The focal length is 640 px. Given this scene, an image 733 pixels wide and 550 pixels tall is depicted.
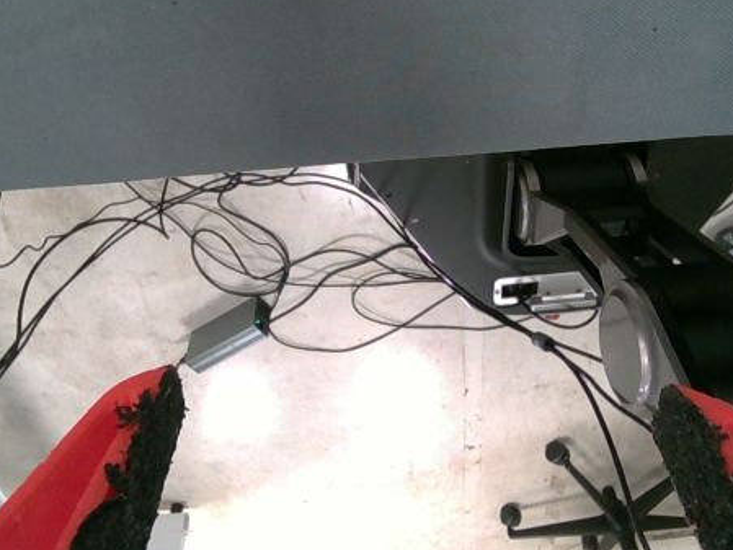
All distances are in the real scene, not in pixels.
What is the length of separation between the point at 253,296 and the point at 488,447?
2.799ft

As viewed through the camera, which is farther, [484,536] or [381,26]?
[484,536]

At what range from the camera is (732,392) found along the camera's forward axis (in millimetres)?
515

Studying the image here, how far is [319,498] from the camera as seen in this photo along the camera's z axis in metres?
1.973

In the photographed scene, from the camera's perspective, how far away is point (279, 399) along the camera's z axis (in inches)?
65.82

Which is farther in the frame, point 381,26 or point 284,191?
point 284,191

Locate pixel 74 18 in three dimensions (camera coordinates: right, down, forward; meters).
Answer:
(-0.094, -0.082, 0.198)

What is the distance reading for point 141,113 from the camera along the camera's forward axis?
0.220 metres

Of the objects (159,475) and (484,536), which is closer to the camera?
(159,475)

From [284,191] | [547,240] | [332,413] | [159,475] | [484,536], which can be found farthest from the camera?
[484,536]

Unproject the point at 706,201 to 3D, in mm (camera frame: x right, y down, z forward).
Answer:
(503, -109, 934)

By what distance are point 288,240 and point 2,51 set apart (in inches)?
45.43

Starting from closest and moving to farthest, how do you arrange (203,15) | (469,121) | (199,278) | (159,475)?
(159,475)
(203,15)
(469,121)
(199,278)

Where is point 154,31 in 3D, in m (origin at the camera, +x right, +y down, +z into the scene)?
(-0.069, -0.079, 0.202)

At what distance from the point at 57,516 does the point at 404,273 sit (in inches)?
53.44

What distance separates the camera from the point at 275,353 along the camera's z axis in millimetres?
1562

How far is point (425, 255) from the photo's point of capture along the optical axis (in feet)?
3.239

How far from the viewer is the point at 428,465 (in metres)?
1.885

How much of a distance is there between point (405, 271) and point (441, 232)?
457mm

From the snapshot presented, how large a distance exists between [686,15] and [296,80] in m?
0.133

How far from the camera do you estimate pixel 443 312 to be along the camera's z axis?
149.4 cm

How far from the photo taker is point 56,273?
1368mm

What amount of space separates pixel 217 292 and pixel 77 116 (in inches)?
49.18
